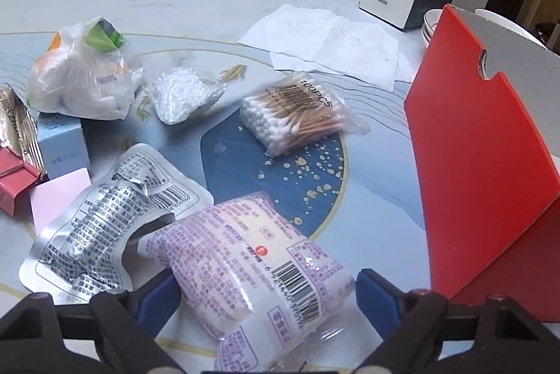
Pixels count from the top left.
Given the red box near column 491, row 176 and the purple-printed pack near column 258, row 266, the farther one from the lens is the red box.
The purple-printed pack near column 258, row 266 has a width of 2 inches.
